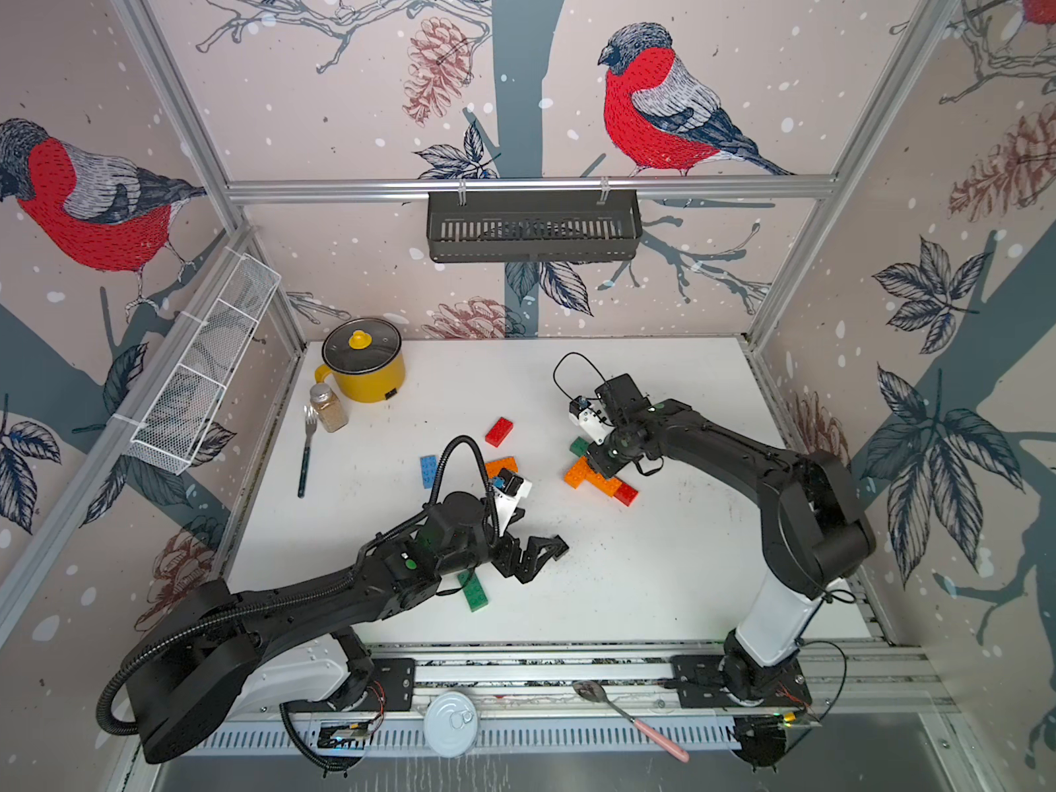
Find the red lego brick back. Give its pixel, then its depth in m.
(499, 431), 1.034 m
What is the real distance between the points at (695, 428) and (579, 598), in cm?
39.2
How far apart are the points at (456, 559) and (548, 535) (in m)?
0.29
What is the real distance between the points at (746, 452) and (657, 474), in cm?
23.4
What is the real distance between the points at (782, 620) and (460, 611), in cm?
49.2
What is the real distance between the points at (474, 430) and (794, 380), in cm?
75.2
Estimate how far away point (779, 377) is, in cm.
117.7
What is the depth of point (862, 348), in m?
0.88
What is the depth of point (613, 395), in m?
0.76
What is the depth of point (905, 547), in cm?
79.8
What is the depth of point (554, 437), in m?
1.04
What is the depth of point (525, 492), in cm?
71.2
